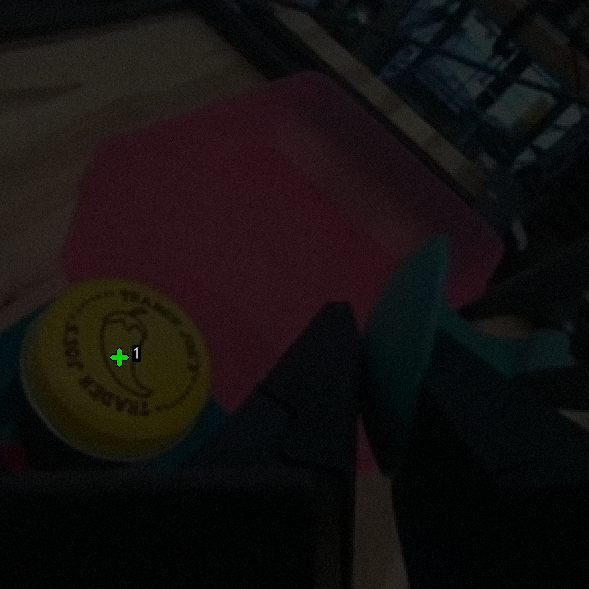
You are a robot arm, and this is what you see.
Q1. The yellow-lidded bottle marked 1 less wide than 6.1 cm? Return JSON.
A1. {"result": true}

